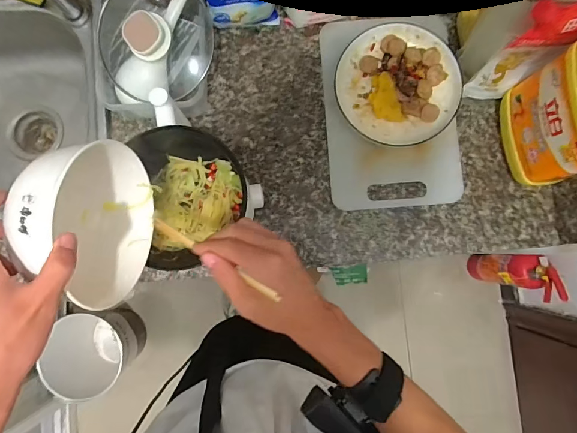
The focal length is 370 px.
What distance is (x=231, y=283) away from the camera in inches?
12.94

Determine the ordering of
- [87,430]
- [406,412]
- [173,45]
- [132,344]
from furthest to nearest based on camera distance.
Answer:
1. [87,430]
2. [132,344]
3. [173,45]
4. [406,412]

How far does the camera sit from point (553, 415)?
125.9 centimetres

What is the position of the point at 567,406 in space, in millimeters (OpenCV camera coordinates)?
(897, 610, 1180)

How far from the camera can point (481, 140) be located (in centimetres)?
58.0

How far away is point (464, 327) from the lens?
1.517m

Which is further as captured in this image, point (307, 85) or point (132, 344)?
point (132, 344)

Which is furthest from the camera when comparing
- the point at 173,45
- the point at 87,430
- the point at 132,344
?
the point at 87,430

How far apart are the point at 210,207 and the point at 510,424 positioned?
1.593 m

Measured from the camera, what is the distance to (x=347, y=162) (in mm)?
570

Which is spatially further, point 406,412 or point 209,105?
point 209,105

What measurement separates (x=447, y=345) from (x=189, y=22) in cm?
155.3

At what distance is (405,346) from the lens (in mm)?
1407

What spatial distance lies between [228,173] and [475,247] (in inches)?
15.42

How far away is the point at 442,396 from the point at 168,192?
152.7cm

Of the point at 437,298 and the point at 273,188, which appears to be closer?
the point at 273,188

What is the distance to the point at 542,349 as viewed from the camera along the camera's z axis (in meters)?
1.261

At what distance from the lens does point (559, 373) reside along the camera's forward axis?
1.191 meters

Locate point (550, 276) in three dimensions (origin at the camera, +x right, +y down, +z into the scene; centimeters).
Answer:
(74.9, 17.1, 105.1)

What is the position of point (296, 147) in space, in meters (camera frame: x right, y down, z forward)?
(0.013, -0.107, 0.571)

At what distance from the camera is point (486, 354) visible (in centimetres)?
148.5

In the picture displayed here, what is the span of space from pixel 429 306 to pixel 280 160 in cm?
123.9

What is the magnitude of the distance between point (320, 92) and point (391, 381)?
425 mm
